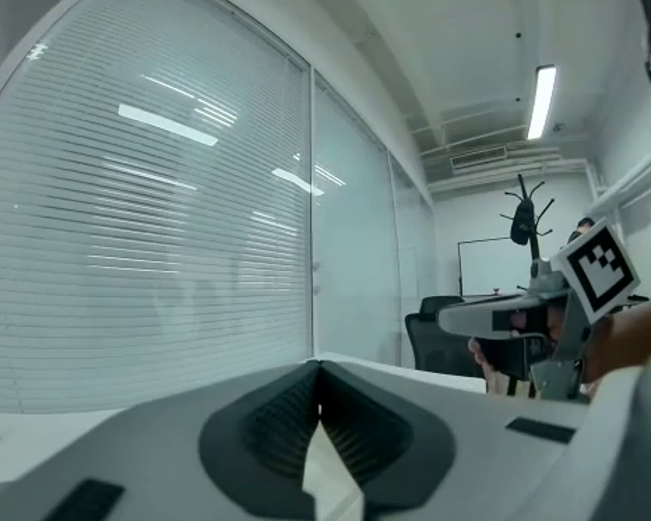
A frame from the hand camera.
The depth of the spot at 328,207 is 98.3 cm.
Between the spot at 338,185 and the spot at 264,355, the one lying at greater depth is the spot at 338,185.
The spot at 218,285 has a depth from the camera of 54.0 cm.
When the spot at 136,355 and the spot at 465,369 are compared by distance to the camera, the closer is the spot at 136,355.
The distance between the lens and the spot at 359,266 is 116.0 cm.
